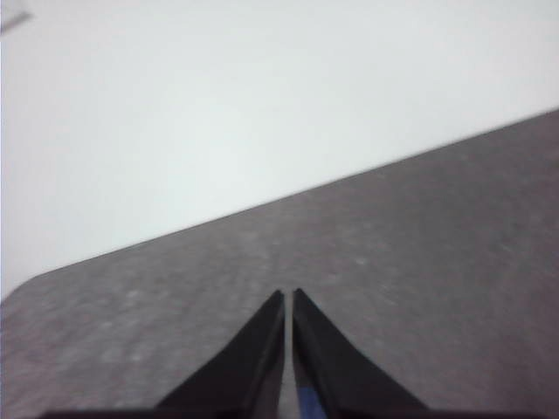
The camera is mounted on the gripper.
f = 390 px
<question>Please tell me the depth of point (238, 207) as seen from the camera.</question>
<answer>About 806 mm</answer>
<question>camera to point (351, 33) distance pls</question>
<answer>About 635 mm</answer>
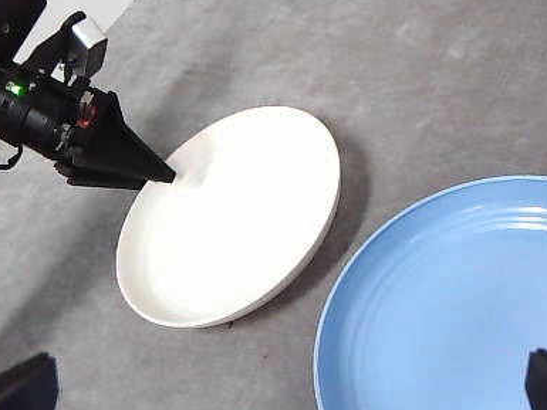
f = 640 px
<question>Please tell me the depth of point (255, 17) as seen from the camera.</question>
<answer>About 668 mm</answer>
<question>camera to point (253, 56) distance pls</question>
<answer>About 630 mm</answer>
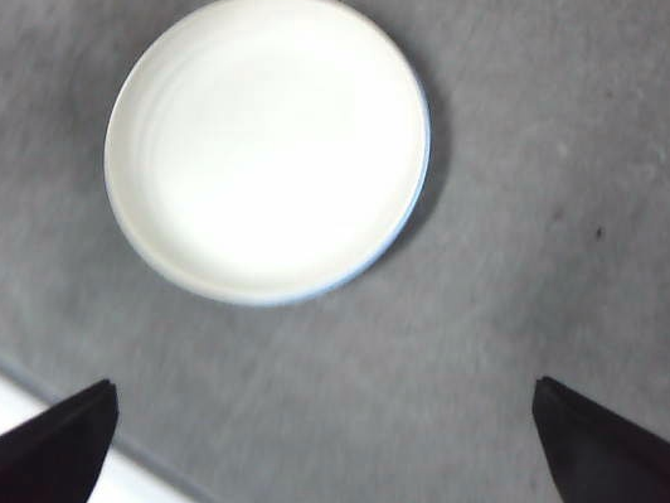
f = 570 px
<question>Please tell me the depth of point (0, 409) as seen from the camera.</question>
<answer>About 388 mm</answer>
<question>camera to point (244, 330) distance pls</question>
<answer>About 363 mm</answer>
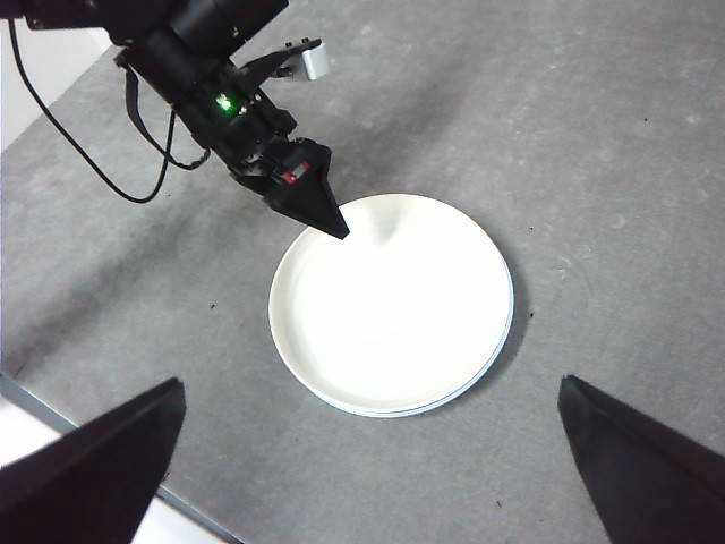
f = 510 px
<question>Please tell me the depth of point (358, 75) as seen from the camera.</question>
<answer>About 632 mm</answer>
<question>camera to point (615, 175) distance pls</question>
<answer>About 471 mm</answer>
